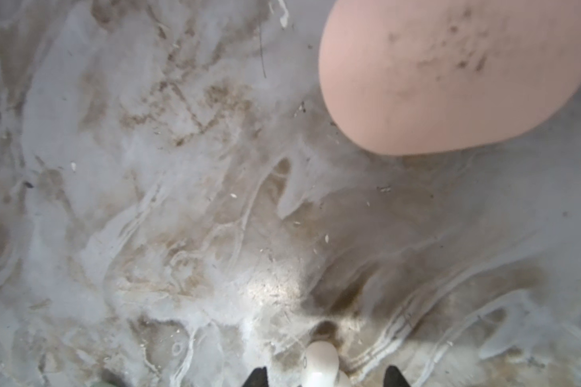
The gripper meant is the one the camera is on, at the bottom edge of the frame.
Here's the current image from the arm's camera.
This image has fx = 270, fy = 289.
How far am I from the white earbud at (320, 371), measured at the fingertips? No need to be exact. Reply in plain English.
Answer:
Estimated at 16 millimeters.
